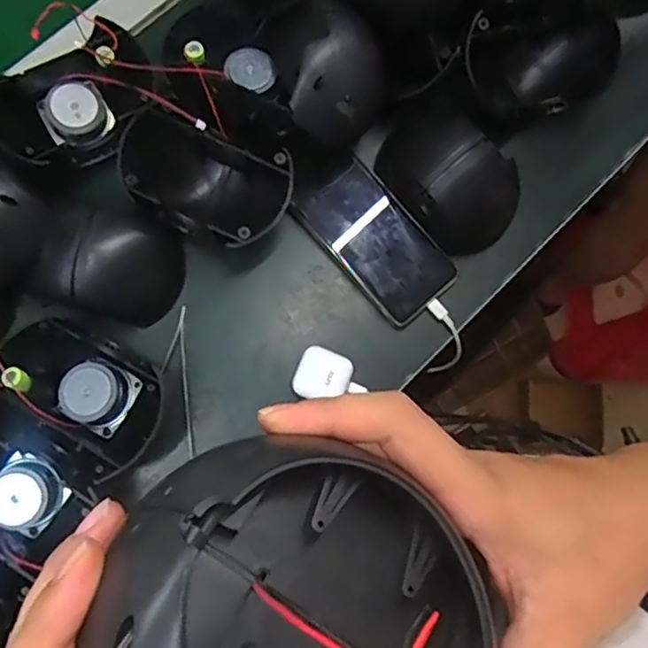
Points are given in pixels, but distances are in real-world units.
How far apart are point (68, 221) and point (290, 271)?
0.597ft

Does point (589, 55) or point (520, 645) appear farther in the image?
point (589, 55)

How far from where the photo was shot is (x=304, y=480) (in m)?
0.21

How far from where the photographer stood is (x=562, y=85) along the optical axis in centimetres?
54.2

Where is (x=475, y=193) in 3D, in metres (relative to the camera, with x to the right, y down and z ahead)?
(0.126, -0.108, 0.509)

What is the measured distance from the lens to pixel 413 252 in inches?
21.13

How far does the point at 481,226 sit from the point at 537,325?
2.640 ft

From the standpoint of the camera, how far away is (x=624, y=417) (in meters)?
1.36

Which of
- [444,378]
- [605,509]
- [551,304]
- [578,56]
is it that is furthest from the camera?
[551,304]

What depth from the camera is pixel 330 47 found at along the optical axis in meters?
0.45

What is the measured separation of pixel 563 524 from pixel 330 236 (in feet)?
1.18

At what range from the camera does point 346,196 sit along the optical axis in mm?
536

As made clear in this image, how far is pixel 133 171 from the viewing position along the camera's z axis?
1.559 ft

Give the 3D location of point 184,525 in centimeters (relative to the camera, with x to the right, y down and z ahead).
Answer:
(-4.0, 5.7, 17.4)

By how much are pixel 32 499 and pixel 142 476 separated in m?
0.08

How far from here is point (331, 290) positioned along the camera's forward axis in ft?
1.75

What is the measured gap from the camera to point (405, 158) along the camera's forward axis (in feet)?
1.66

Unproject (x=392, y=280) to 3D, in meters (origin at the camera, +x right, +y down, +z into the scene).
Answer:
(0.060, -0.038, 0.533)

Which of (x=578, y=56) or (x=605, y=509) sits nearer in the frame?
(x=605, y=509)

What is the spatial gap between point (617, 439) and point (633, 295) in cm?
33.2

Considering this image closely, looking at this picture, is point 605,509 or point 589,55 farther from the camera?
point 589,55

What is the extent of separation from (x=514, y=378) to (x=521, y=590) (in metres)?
1.15

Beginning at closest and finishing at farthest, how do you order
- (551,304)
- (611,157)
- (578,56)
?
1. (578,56)
2. (611,157)
3. (551,304)
